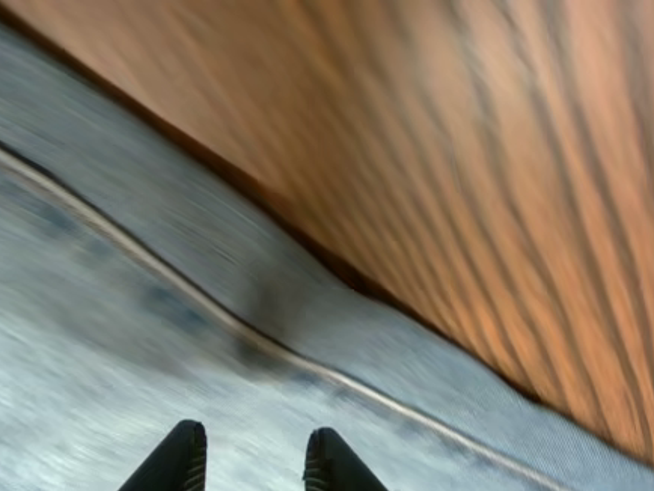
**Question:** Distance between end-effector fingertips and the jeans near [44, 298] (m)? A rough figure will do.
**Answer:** 0.06 m.

